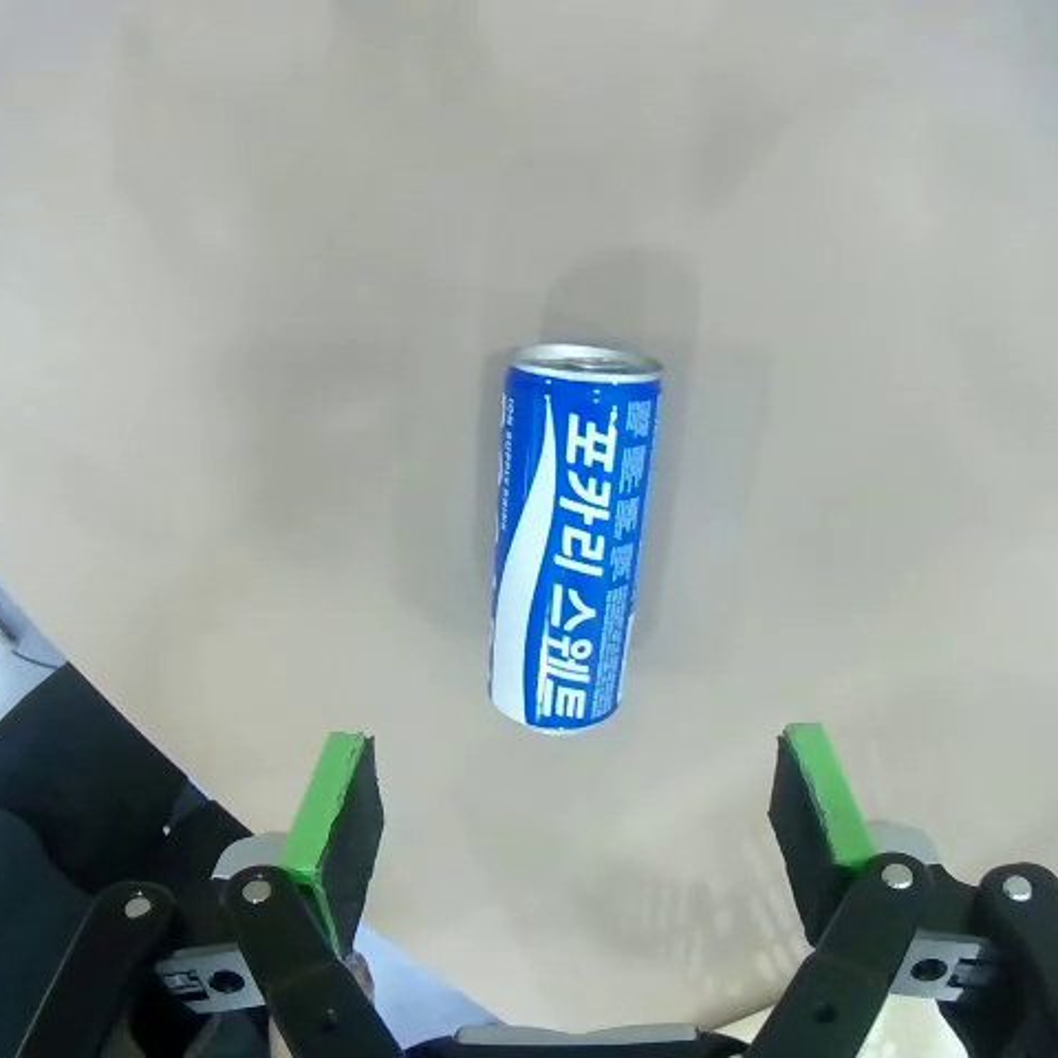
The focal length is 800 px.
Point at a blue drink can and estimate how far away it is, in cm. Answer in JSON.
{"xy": [580, 417], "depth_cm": 24.0}
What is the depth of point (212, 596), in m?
0.350
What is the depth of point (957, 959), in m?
0.085
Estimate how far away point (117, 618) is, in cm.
36.6
